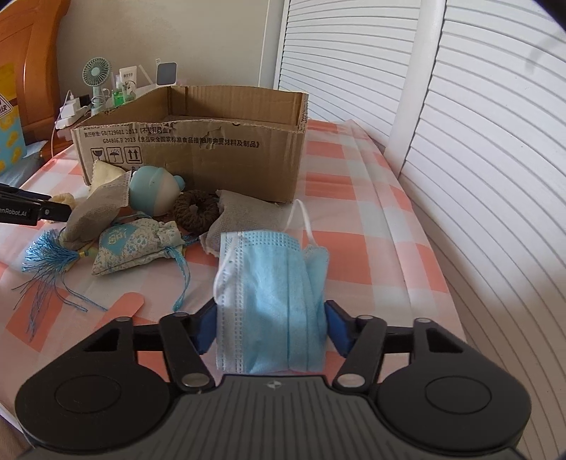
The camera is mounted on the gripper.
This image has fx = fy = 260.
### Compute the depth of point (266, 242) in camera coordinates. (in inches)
5.3

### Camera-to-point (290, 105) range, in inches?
16.0

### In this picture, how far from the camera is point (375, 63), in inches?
16.5

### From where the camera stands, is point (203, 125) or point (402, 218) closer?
point (203, 125)

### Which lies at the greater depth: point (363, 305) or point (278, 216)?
point (278, 216)

